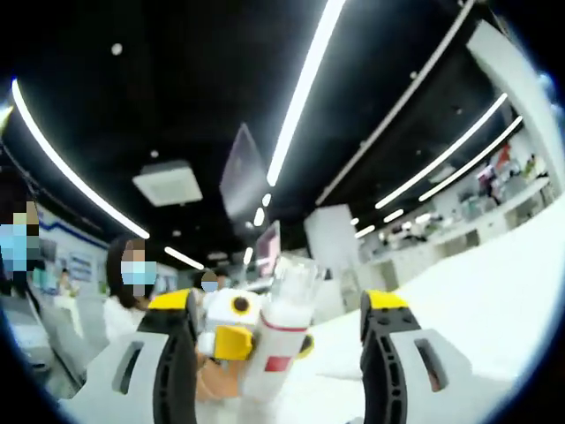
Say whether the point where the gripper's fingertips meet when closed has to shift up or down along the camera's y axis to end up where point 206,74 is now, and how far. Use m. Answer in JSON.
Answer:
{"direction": "up", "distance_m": 1.516}

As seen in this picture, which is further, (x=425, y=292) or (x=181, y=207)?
(x=181, y=207)

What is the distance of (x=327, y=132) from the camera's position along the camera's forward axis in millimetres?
2675

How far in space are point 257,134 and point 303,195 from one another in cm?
210.2

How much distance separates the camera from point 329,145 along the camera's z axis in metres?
2.95

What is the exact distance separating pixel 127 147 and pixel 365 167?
13.693ft

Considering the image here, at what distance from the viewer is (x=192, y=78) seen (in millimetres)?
1461

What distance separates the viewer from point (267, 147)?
8.996ft

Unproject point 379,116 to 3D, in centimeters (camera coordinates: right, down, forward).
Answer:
(158.9, -154.3, 242.8)

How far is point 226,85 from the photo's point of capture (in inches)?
66.48

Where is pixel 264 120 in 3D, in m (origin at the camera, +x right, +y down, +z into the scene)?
(-0.207, -1.221, 2.289)

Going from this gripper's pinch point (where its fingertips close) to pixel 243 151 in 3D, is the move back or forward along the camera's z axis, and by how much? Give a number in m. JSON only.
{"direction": "forward", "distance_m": 0.710}

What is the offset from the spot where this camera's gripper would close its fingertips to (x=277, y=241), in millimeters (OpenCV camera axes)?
(-21, 66, 651)

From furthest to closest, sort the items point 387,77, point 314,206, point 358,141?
point 314,206 → point 358,141 → point 387,77

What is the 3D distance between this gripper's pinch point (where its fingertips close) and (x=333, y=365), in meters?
0.27

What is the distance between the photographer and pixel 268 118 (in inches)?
89.59

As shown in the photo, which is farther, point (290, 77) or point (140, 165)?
point (140, 165)

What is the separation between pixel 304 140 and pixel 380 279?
2715 millimetres

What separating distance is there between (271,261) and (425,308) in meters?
0.65

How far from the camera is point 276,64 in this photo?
157.4 cm

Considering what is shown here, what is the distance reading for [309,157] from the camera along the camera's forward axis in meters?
3.15

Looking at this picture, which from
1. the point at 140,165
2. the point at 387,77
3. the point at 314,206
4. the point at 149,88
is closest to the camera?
the point at 149,88

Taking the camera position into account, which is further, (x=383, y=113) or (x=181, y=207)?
(x=181, y=207)

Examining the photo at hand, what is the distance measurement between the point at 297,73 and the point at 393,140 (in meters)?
2.13

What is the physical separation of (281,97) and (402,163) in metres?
3.08

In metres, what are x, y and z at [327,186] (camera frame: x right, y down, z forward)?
(1.051, -0.572, 4.094)

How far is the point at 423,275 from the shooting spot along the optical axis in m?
0.65
